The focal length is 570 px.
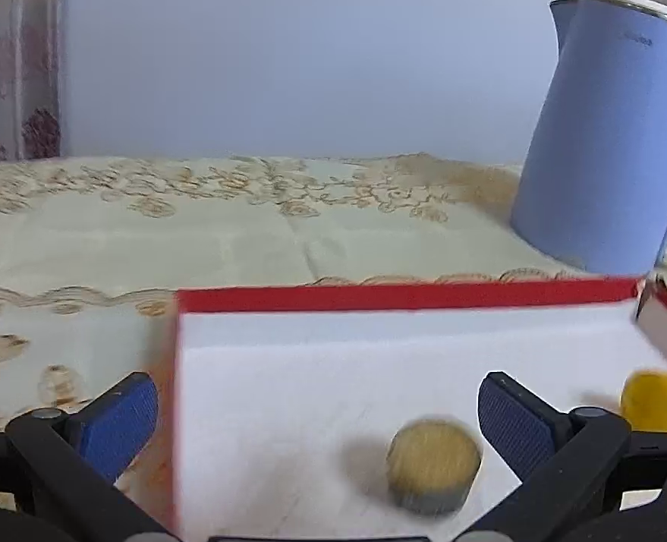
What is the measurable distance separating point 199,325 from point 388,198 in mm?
281

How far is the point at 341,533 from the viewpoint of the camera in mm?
209

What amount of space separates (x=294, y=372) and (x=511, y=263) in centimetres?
23.1

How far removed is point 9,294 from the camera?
1.024 feet

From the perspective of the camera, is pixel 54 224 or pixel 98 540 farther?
pixel 54 224

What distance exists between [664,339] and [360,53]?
0.83 meters

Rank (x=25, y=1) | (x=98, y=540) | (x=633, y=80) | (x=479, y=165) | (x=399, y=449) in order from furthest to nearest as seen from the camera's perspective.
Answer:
(x=25, y=1) > (x=479, y=165) > (x=633, y=80) > (x=399, y=449) > (x=98, y=540)

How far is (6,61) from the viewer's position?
1.00 metres

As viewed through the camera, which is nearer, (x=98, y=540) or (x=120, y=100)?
(x=98, y=540)

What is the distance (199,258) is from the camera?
38.5 cm

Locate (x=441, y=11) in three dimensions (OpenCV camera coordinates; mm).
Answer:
(200, -471, 949)

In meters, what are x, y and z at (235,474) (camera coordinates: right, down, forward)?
(-0.041, 0.086, 0.228)

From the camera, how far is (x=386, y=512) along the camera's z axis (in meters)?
0.22

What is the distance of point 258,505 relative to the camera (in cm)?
21.5

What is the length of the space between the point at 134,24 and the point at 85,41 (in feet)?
0.43

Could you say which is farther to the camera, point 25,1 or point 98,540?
point 25,1

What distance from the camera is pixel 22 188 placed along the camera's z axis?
1.444 ft

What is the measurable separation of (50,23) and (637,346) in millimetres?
1240

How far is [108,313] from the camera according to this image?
1.032ft

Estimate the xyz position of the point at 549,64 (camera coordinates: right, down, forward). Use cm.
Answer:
(40.4, -37.7, 95.0)

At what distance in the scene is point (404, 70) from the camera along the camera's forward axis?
3.337ft

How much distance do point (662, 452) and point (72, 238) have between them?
392 mm

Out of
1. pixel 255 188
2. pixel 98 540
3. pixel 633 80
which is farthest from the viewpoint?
pixel 255 188
